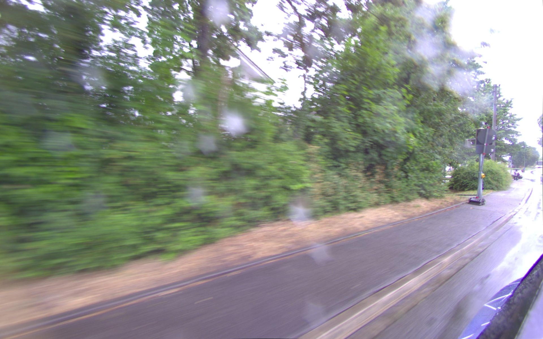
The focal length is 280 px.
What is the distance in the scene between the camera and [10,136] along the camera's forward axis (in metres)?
2.97

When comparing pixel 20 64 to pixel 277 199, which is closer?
pixel 20 64

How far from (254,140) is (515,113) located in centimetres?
4932

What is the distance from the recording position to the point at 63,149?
3.32m

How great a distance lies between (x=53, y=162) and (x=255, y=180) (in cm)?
282

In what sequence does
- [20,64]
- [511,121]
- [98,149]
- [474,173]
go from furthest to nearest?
1. [511,121]
2. [474,173]
3. [98,149]
4. [20,64]

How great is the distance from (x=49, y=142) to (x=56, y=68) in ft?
3.28

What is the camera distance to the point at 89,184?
3.48 metres

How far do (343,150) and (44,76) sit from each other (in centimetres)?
593

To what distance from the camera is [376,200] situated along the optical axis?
304 inches

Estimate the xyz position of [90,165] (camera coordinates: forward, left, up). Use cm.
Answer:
(352, 223, 2)

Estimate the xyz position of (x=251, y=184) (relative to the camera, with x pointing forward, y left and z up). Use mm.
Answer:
(4391, 253, -279)

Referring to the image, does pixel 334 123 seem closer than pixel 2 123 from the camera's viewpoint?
No

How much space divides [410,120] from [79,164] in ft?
26.8

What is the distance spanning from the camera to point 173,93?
168 inches

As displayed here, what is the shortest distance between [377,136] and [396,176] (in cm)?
170

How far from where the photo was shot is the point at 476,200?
10817 mm

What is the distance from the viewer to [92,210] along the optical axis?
3.54m

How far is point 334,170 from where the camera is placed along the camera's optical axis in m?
6.82

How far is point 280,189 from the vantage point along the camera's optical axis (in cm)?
547

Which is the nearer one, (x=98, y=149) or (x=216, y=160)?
(x=98, y=149)

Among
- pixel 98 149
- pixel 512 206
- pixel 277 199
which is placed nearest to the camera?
pixel 98 149

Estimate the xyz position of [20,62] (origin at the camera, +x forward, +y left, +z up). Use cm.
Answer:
(325, 286, 116)
